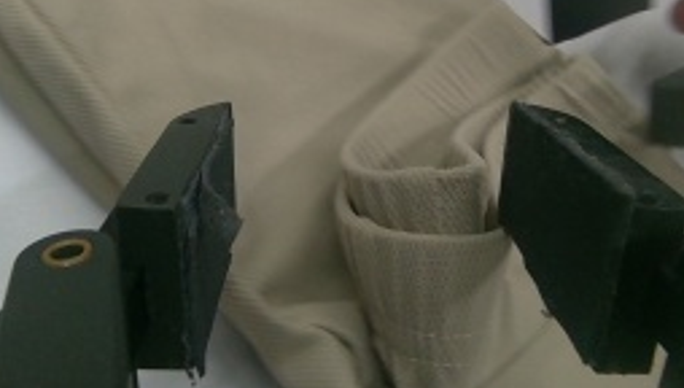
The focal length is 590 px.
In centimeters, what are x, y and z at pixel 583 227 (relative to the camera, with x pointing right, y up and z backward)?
(3.4, -0.5, -8.5)

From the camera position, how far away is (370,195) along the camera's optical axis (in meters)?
0.12

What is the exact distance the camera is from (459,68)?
191mm

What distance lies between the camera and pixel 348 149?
0.491ft

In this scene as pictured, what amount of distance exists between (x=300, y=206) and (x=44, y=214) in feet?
0.19

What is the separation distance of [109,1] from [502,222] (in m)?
0.12

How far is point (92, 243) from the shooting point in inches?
2.77

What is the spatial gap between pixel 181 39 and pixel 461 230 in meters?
0.10

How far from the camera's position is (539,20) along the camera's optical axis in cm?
25.6

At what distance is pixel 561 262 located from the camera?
9.0 cm

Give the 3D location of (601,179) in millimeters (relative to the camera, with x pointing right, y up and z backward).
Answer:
(35, 2, -81)

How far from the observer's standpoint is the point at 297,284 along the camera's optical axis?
0.13 m

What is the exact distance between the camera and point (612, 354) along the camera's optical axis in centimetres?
8.2

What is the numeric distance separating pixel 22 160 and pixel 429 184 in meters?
0.09

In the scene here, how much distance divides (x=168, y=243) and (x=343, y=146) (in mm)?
93

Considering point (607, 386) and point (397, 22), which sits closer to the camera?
point (607, 386)

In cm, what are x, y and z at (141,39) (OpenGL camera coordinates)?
(-5.7, 4.4, -16.0)

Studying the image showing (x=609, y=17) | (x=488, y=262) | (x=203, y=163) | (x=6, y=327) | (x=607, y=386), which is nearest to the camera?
(x=6, y=327)

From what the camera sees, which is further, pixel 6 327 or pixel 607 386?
pixel 607 386

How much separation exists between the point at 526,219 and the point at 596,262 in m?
0.02

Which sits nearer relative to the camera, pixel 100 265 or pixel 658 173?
pixel 100 265

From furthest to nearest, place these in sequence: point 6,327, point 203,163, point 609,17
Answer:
point 609,17 > point 203,163 > point 6,327

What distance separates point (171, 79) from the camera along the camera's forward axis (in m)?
0.16
